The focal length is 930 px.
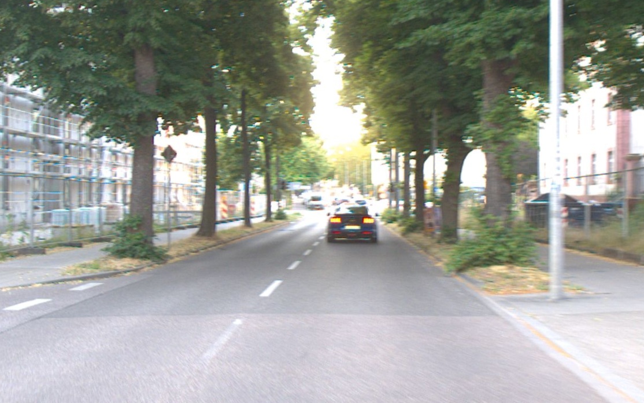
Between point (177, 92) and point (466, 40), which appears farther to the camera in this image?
point (177, 92)

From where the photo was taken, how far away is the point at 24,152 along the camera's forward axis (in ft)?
171

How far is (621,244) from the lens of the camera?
22942 mm

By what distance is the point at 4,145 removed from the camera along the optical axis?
45.9 metres

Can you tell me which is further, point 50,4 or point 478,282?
point 50,4

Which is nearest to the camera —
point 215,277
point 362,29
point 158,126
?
point 215,277

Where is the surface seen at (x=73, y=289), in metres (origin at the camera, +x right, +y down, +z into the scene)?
(-4.36, 1.46, 16.39)

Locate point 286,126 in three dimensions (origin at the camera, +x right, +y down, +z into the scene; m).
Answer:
(-2.29, -4.59, 59.87)

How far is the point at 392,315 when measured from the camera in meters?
11.8

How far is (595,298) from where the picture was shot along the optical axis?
13.7 meters

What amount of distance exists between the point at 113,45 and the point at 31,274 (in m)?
7.65

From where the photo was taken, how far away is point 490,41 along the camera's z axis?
17.7 metres

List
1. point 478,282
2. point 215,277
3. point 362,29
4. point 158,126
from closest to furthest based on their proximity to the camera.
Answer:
point 478,282
point 215,277
point 158,126
point 362,29

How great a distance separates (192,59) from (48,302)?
12.9 m

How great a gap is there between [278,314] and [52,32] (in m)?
13.3

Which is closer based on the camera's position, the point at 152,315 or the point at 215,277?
the point at 152,315

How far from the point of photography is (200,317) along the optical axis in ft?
38.7

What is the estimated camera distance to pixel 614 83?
98.3 ft

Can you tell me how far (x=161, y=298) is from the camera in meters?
14.6

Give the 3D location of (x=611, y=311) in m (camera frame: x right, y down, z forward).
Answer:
(3.70, 1.34, 11.96)

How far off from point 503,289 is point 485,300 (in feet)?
3.72

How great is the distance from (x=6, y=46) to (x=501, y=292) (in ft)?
47.3

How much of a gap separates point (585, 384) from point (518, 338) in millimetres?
2552
